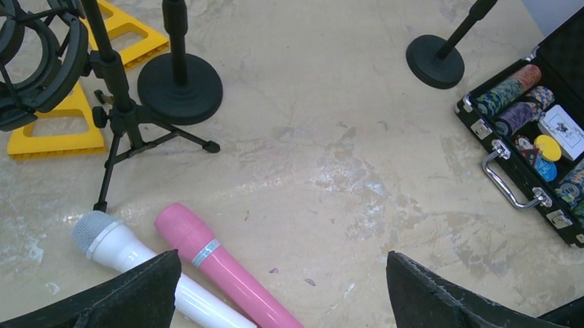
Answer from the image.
In the pointing direction, the distance still to close between the jaws and the pink microphone at (185, 231) is 14.3 centimeters.
The tripod stand at (129, 114) lies roughly 27.7 centimeters from the fingertips.
From the hand's current position, the round-base stand at (185, 104) is to the left.
With the gripper as reference, the white plastic microphone at (105, 239) sits to the left.
Measured left/right from the fingertips, the pink microphone at (185, 231) sits 11.6 centimeters left.
The distance between the lens and the round-base stand at (185, 104) is 45.5 centimeters.
